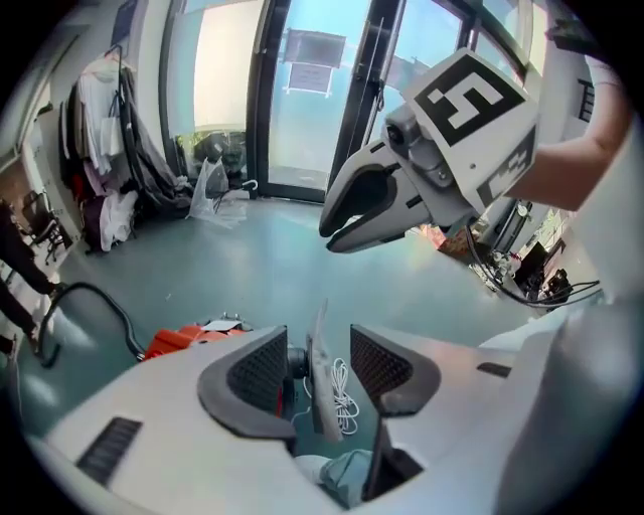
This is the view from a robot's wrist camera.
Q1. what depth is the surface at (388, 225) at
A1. 12.1 cm

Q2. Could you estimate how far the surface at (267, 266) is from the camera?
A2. 85.6 cm

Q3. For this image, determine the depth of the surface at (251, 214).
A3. 119.4 cm

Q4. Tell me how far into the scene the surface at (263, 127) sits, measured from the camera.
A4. 99.8 cm

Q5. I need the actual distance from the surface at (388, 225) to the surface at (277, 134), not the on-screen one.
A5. 144.7 cm

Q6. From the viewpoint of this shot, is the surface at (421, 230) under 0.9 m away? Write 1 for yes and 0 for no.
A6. 0

